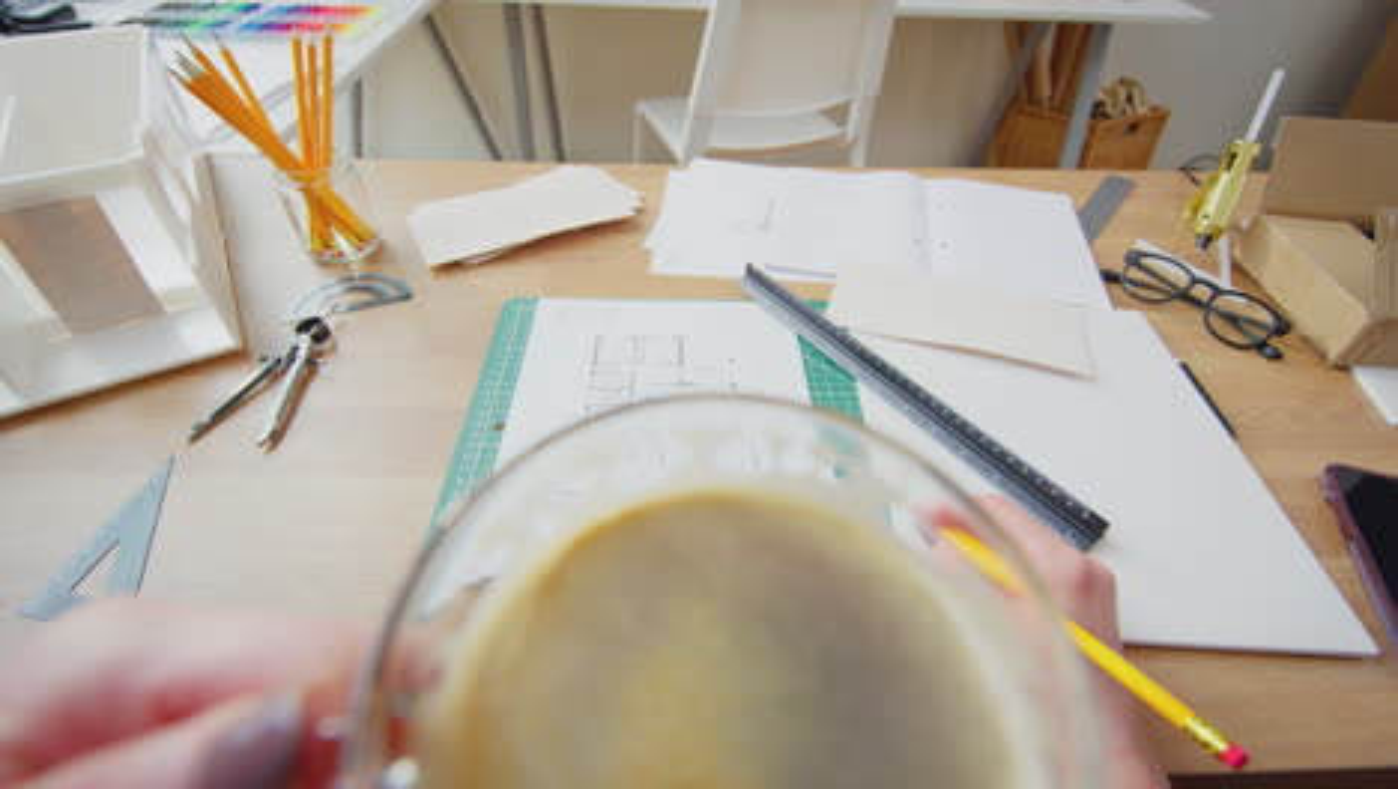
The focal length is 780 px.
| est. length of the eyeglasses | 6.0 inches |
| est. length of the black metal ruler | 11.1 inches |
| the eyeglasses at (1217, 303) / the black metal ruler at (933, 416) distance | 12.2 inches |
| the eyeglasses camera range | 25.1 inches |
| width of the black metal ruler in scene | 0.8 inches |
